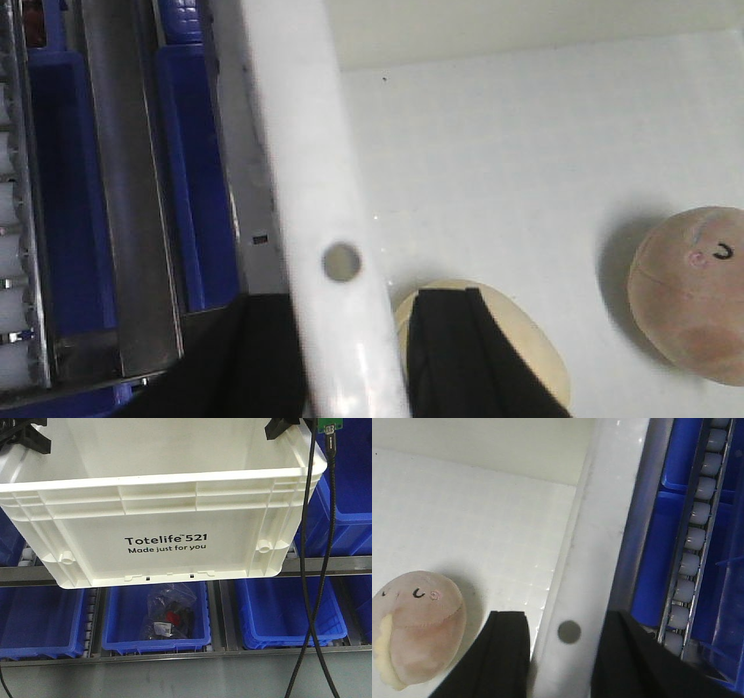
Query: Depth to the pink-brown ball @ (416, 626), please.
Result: 25.0 centimeters
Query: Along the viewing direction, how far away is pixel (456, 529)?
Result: 34.7 centimeters
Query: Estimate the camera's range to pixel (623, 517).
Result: 10.9 centimeters
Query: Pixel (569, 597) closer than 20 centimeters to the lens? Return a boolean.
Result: True
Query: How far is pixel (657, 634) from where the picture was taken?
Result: 41.6 centimeters
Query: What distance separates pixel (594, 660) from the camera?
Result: 9.9 centimeters
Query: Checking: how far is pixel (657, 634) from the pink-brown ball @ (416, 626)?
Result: 29.1 centimeters
